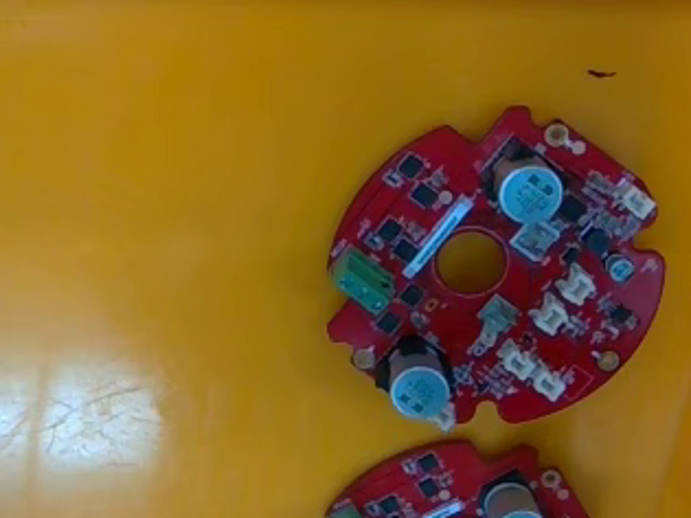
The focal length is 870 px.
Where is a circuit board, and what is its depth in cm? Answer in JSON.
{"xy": [571, 293], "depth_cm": 24.0}
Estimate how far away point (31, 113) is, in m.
0.232
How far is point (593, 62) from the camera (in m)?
0.231
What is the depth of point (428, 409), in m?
0.239
